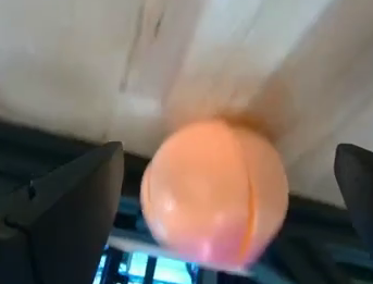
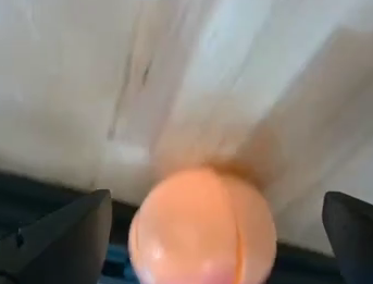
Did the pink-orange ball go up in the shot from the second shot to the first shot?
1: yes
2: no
1: yes
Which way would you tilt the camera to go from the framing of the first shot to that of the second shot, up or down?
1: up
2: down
1: up
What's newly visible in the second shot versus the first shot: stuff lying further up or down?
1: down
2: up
2: up
